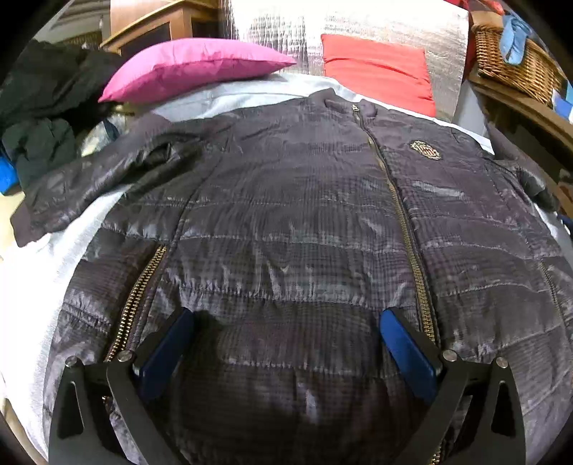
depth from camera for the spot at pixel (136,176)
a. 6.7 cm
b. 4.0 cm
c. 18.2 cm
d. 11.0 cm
c
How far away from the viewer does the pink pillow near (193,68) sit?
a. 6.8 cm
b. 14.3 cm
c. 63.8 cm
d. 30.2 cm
d
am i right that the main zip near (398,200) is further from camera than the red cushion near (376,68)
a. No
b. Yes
a
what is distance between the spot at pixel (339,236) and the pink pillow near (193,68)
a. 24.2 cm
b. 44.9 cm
b
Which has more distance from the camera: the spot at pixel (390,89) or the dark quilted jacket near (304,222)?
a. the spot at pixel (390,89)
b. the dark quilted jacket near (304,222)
a
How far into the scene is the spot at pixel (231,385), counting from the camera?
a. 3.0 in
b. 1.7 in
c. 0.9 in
a
